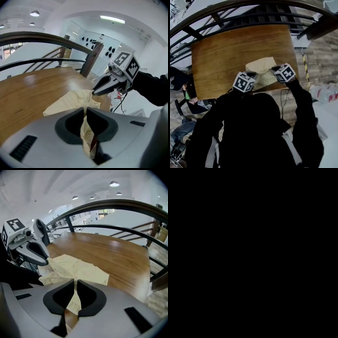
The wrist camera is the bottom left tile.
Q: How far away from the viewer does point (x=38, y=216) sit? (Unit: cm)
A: around 257.7 cm
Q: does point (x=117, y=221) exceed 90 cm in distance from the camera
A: yes
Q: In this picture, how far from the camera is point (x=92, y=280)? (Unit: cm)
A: around 17.7 cm
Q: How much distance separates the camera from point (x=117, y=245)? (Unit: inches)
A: around 12.1 in
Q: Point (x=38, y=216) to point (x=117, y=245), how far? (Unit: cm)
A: around 567.6 cm
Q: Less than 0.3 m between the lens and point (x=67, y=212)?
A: no
